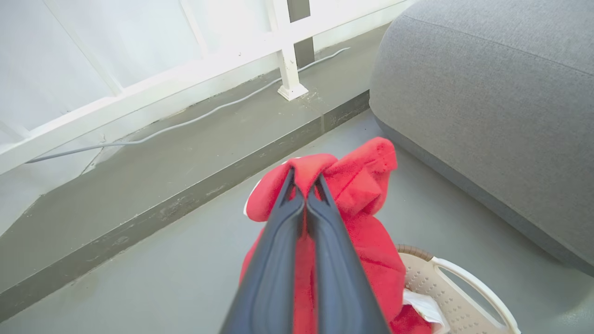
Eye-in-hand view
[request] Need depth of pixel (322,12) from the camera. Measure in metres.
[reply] 0.616
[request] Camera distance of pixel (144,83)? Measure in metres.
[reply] 0.474
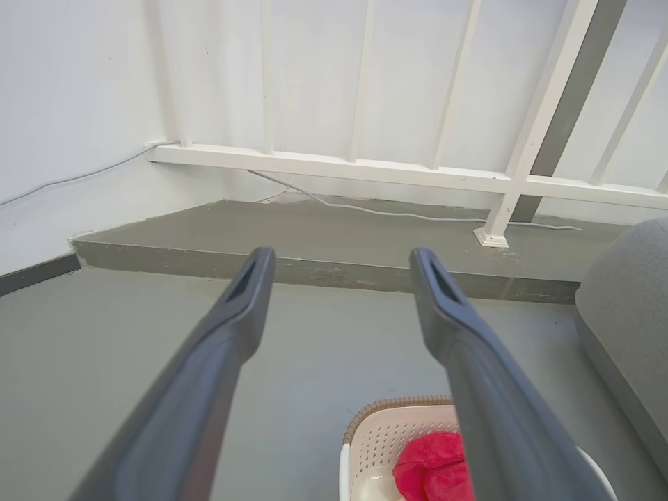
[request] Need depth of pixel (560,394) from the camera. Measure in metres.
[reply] 0.635
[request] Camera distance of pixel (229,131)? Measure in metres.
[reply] 0.874
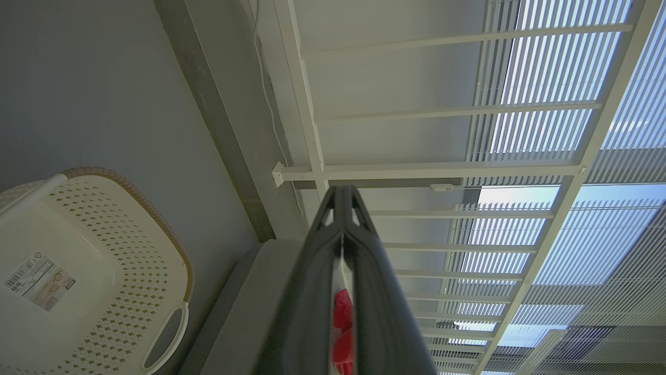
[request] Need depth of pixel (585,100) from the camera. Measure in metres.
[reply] 0.672
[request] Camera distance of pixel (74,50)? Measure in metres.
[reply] 0.382
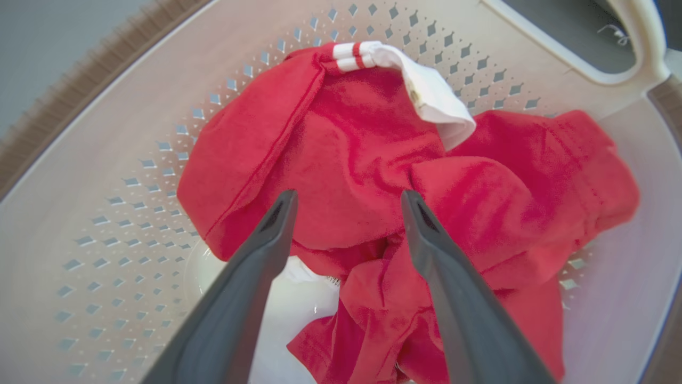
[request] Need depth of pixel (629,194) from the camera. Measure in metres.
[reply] 0.113
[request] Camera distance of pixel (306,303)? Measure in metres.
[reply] 0.214
